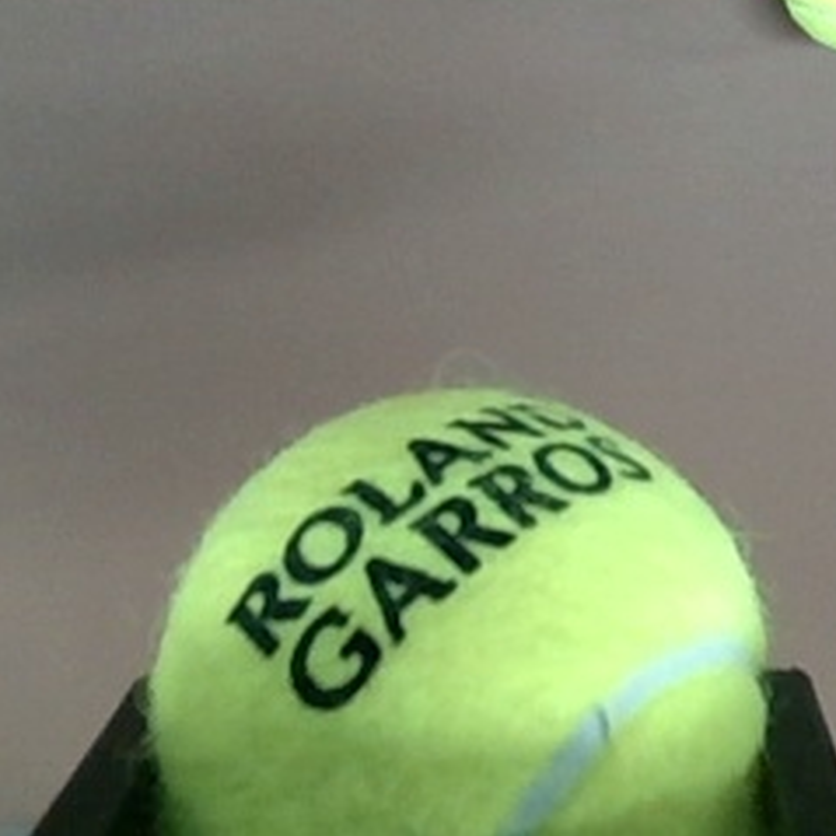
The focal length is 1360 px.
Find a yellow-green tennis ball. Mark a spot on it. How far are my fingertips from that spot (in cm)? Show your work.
Where the fingertips would meet: at (471, 725), depth ≈ 16.4 cm
Yellow-green tennis ball: at (456, 683), depth ≈ 12.1 cm
Forward = object depth - fingertip depth = 12.1 - 16.4 = -4.3 cm
Right of the fingertips ≈ 0.1 cm
Down from the fingertips ≈ -1.9 cm
Total distance = √(forward² + right² + down²) = √((-4.3)² + 0.1² + (-1.9)²) = 4.7 cm
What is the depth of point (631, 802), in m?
0.12
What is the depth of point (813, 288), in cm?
58.0
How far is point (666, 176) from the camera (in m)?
0.56
